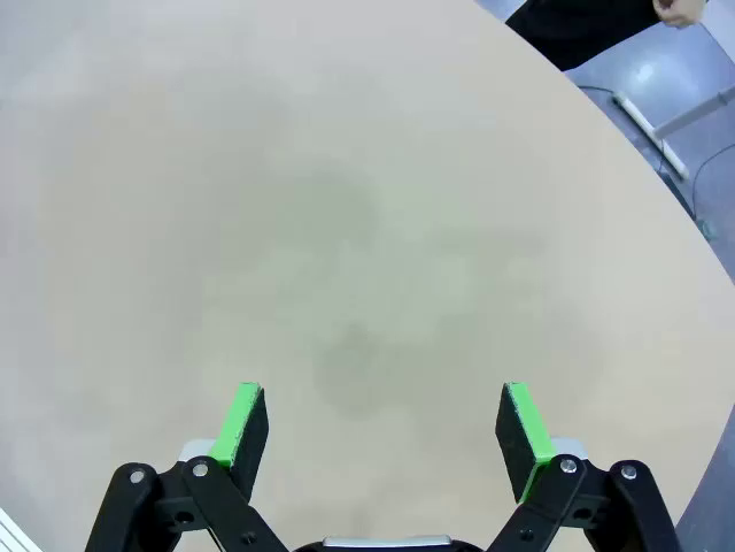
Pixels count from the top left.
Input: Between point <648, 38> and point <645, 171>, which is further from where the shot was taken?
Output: Point <648, 38>
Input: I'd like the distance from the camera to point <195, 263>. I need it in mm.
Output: About 249 mm
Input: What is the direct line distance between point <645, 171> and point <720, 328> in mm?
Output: About 189 mm
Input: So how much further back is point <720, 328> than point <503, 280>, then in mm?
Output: About 44 mm
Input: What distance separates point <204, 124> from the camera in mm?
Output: About 260 mm
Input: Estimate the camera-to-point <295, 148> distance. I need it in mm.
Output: About 269 mm
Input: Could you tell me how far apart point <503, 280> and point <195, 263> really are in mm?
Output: About 208 mm
